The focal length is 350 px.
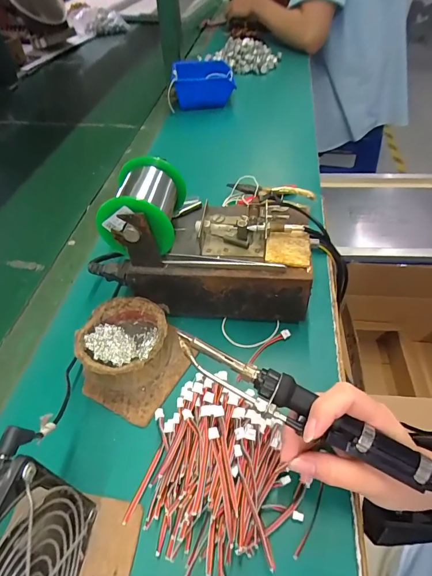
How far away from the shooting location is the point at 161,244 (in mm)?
330

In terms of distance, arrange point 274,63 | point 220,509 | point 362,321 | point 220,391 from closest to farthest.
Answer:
point 220,509 → point 220,391 → point 274,63 → point 362,321

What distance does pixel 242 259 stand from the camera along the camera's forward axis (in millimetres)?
338

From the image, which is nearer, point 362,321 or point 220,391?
point 220,391

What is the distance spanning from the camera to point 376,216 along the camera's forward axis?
43.03 inches

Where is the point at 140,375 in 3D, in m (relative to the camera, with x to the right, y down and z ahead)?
(-0.067, 0.078, 0.312)

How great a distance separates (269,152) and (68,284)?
2.420ft

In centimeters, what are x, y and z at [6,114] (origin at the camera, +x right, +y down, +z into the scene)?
(-59.5, -49.4, 99.9)

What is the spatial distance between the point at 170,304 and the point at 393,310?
37.70 inches

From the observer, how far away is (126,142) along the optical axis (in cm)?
66.4

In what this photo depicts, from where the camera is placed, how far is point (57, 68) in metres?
1.104

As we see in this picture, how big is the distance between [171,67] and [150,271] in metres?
0.635

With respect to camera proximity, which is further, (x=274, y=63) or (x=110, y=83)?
(x=110, y=83)

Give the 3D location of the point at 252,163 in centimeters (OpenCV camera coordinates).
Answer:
(10.2, -35.4, 99.7)

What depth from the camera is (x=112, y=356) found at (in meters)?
0.337

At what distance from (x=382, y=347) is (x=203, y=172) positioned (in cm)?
80.0

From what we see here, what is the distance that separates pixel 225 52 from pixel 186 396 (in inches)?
43.32

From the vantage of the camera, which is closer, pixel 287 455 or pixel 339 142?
pixel 287 455

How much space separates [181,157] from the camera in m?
0.929

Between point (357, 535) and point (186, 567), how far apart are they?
0.122 m

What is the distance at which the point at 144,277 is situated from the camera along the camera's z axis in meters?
0.342

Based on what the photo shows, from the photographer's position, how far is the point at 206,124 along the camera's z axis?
2.691ft

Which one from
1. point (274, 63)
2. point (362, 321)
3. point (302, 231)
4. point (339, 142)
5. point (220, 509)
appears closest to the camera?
point (220, 509)
